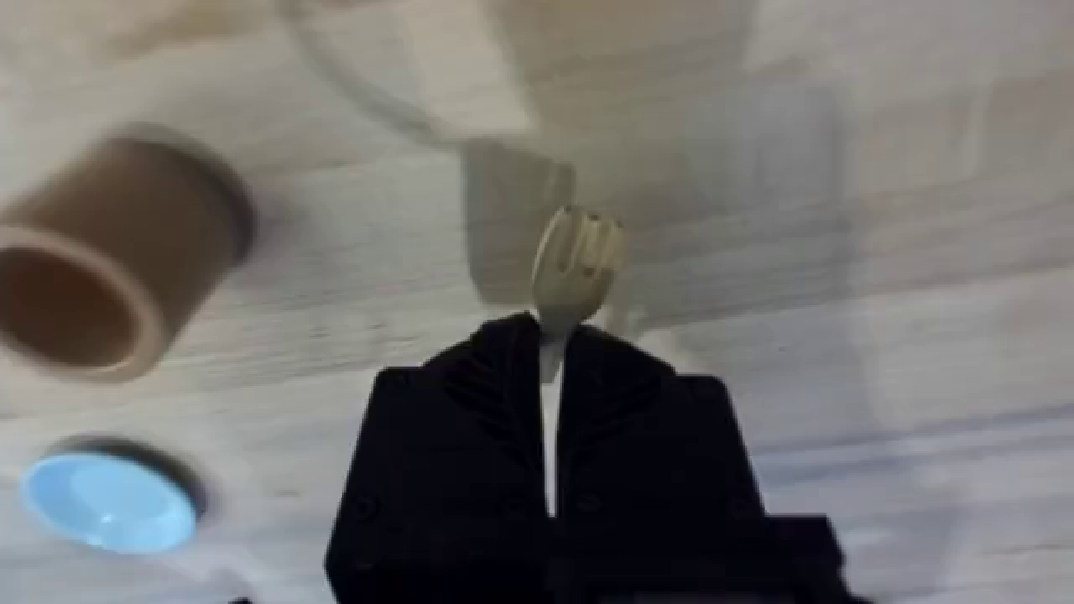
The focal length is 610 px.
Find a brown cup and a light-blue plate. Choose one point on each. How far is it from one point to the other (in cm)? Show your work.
Brown cup: pixel (128, 234), depth ≈ 17.2 cm
Light-blue plate: pixel (98, 495), depth ≈ 31.1 cm
Difference in the image plane ≈ 16.2 cm
Depth difference = 31.1 - 17.2 = 13.9 cm
Straight-line distance = √(difference in the image plane² + depth difference²) = √(16.2² + 13.9²) = 21.3 cm
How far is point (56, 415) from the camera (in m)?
0.282
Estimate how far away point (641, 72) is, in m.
0.189
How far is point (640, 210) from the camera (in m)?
0.218
